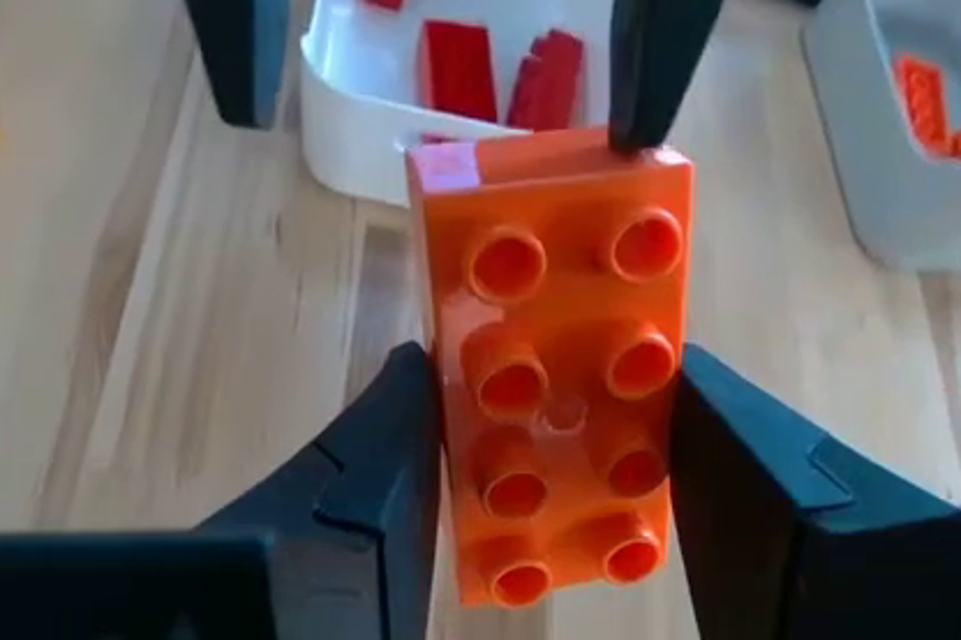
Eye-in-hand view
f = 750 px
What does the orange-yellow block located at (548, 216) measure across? 2.9 cm
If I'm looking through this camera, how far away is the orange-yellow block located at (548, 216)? 8.6 cm
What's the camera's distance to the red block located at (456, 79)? 34.6 cm
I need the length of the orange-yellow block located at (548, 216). 6.3 cm
